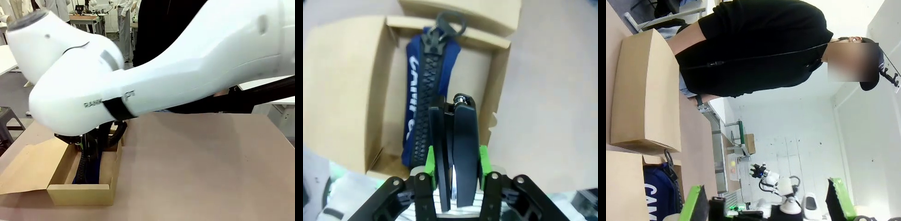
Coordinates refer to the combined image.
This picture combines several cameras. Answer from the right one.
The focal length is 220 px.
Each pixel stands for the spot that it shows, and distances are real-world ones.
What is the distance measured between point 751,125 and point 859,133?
1825 mm

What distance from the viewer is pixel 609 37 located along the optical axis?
14.46 inches

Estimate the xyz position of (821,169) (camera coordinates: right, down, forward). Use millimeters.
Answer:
(1141, 987, 3470)

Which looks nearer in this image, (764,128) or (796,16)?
(796,16)

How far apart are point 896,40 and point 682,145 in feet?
8.044

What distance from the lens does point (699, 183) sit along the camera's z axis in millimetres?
848

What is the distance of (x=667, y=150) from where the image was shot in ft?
1.528

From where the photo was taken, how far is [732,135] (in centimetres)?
257.8

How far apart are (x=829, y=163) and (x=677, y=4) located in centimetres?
321.9

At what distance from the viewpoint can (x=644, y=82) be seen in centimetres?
36.8

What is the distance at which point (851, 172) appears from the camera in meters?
3.227

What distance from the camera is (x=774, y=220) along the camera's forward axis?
0.367 meters

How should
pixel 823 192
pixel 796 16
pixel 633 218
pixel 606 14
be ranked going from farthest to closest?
pixel 823 192 > pixel 796 16 > pixel 606 14 > pixel 633 218

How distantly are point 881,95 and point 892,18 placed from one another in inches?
39.27

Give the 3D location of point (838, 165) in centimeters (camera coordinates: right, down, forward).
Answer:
(145.4, 92.4, 345.7)

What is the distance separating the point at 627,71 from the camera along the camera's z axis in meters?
0.382

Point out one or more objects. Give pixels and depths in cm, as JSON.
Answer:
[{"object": "person", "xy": [752, 45], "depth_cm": 72.3}, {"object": "smaller cardboard box", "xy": [646, 95], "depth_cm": 36.3}]

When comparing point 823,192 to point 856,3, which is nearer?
point 856,3
